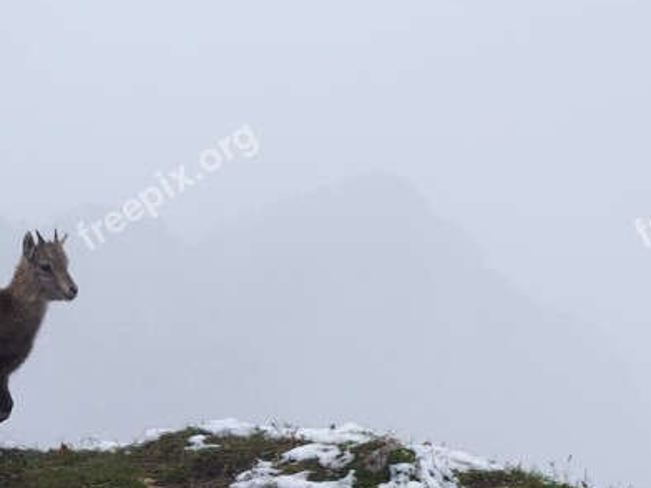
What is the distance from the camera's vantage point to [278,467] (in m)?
12.7

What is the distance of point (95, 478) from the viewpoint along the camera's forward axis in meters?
12.9

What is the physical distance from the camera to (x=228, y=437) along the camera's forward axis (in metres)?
14.8

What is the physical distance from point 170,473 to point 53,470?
1.44 meters

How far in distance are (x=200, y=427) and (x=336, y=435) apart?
1972 millimetres

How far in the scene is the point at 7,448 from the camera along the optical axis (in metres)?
15.4

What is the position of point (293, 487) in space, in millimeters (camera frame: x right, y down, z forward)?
(-331, 2457, 11636)

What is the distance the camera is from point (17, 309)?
15.7m

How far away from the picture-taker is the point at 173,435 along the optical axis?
597 inches

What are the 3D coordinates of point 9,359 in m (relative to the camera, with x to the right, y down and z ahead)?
(-4.30, 1.58, 15.36)

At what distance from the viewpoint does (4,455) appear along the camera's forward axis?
14735mm

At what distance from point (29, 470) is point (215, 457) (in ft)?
7.40

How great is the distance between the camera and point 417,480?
38.5 ft

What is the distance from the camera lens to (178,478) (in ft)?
43.4

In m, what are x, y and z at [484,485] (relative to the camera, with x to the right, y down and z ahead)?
(1.67, 2.58, 12.50)
